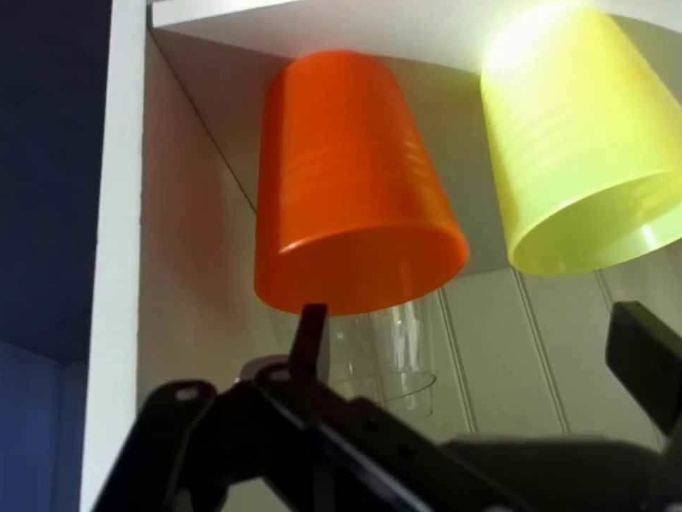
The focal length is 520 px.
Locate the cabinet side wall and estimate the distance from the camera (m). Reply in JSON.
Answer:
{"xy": [197, 249], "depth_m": 0.189}

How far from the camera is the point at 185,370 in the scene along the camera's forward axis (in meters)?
0.16

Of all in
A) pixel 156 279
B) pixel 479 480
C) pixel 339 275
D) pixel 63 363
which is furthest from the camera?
pixel 63 363

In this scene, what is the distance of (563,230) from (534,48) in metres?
0.07

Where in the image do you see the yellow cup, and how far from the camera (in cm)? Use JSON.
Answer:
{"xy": [594, 134], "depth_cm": 16.4}

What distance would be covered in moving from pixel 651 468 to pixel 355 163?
116 mm

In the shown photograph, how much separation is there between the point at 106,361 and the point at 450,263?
0.11 m

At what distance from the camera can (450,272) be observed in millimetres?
186

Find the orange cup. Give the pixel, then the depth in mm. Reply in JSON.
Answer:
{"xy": [352, 157], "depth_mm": 168}

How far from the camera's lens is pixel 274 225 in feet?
0.55

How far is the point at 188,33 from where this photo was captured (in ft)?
0.61

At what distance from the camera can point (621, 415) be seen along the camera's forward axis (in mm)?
362

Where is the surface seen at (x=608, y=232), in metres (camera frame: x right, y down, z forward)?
(0.105, -0.009, 0.199)

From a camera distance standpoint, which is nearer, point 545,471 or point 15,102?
point 545,471

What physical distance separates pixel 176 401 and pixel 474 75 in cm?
18.1

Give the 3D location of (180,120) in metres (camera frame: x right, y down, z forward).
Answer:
(-0.060, -0.050, 0.198)

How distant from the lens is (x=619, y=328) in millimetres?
148

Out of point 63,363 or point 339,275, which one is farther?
point 63,363

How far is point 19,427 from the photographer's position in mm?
3259

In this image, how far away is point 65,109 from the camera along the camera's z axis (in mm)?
1660
